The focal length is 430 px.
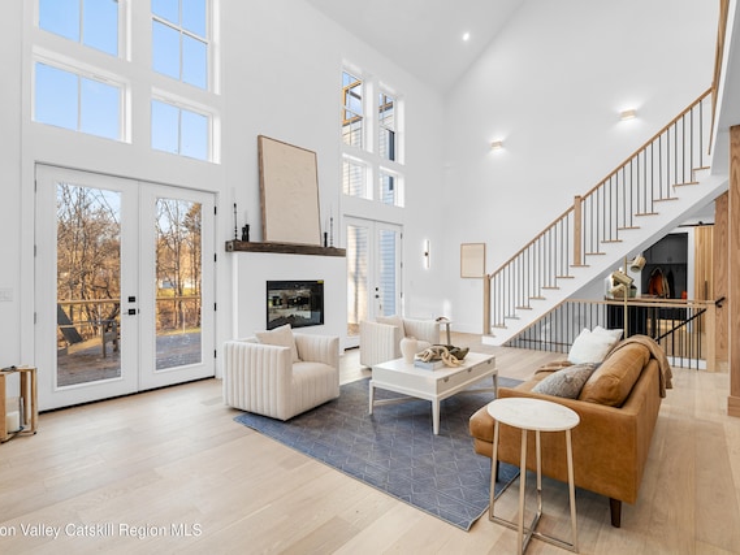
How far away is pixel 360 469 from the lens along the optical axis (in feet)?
10.0

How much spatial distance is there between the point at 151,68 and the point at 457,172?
21.4 feet

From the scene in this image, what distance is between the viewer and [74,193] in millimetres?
4419

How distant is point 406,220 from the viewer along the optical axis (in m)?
8.74

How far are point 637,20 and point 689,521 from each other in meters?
8.33

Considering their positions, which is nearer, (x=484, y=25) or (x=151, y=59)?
(x=151, y=59)

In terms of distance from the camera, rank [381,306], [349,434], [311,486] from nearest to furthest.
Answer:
[311,486] < [349,434] < [381,306]

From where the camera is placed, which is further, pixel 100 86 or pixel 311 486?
pixel 100 86

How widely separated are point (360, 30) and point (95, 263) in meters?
5.71

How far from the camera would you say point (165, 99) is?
5203mm

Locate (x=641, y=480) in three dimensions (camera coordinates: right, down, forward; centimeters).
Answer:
(170, 126, 266)

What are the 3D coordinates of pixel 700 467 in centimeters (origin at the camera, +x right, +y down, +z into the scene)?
(239, 137, 308)

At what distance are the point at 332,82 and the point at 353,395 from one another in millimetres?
5067

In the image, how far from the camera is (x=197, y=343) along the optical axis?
540 centimetres

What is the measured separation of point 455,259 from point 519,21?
5.06 metres

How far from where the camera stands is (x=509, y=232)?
8912mm

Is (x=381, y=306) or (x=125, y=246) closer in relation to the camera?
(x=125, y=246)

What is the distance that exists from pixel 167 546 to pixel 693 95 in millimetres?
9130

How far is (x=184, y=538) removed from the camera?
7.79 ft

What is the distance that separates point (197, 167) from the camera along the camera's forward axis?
208 inches

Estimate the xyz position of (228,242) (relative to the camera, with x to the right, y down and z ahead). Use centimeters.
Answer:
(-181, -45, 555)

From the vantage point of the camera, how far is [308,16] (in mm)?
6643

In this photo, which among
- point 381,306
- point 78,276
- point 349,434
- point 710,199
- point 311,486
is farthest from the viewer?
point 381,306
